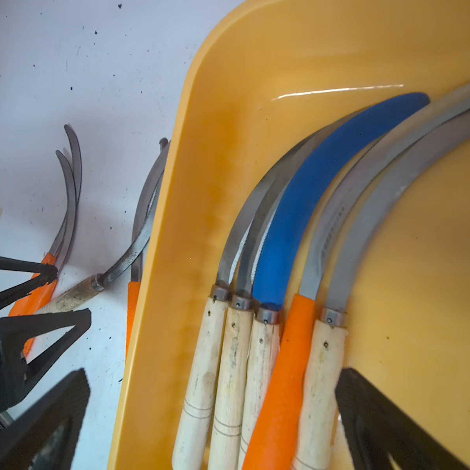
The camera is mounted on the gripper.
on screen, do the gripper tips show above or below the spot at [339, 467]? above
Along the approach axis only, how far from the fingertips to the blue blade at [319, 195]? 0.116m
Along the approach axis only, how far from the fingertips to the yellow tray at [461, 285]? 0.061m
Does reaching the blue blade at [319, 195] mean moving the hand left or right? right
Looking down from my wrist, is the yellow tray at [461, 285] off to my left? no
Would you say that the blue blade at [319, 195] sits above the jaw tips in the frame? yes
